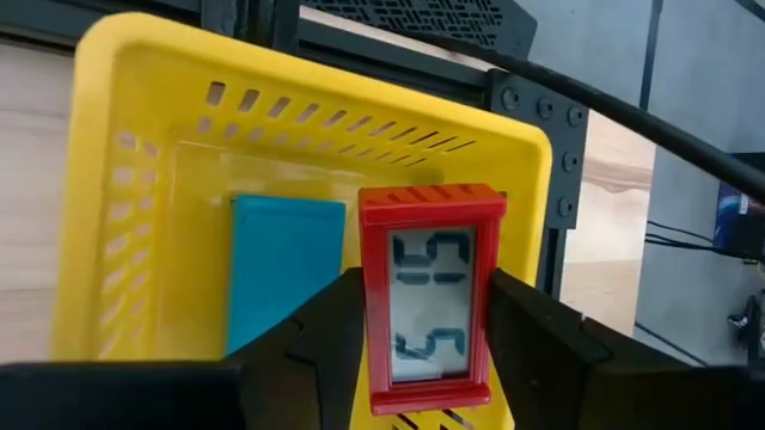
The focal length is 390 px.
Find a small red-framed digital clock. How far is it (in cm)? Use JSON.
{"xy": [428, 225], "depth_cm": 9.5}
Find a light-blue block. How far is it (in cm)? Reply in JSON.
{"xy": [288, 228], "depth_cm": 12.1}
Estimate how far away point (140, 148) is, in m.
0.093
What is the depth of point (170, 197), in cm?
11.6
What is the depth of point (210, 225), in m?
0.123
